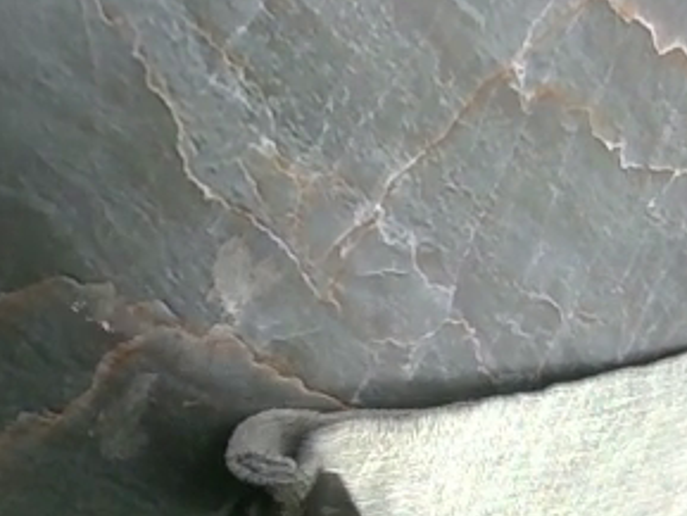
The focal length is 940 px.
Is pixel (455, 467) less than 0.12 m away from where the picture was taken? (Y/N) N
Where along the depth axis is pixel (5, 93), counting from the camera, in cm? about 9.8 cm
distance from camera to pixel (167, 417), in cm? about 12.9 cm
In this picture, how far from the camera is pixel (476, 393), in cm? about 18.5 cm
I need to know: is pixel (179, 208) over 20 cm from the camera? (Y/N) N
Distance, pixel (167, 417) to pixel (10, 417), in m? about 0.025 m
